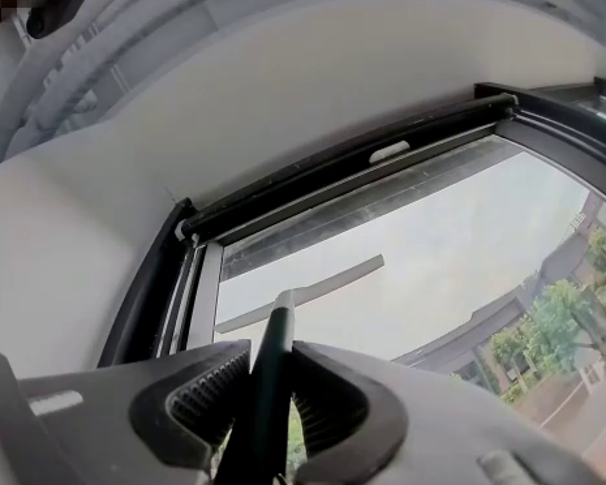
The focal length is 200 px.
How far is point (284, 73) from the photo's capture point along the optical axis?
31.1cm

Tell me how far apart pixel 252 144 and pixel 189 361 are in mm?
418

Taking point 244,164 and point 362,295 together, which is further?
point 244,164

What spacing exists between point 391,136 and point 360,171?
0.287ft

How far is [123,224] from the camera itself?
0.250m

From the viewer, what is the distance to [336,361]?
0.243 ft

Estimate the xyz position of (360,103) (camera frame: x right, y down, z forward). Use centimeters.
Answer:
(13.2, -30.1, 37.7)

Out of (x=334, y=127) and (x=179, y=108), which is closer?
(x=179, y=108)

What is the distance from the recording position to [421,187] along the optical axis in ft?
1.183

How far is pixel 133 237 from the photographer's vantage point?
265mm

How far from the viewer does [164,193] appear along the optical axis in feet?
1.283

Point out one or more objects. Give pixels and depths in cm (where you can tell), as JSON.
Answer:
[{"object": "pale blade", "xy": [304, 292]}, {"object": "window glass", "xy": [451, 256]}, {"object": "handle", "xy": [262, 383], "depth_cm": 8.1}]

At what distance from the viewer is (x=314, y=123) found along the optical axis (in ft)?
1.268

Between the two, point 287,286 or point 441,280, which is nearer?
point 441,280

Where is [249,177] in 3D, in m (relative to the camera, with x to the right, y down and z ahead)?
(-0.122, -0.150, 0.432)

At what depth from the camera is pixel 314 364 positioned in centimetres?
7.6

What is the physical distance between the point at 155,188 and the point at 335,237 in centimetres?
40.6

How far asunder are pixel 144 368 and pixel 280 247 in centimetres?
33.7
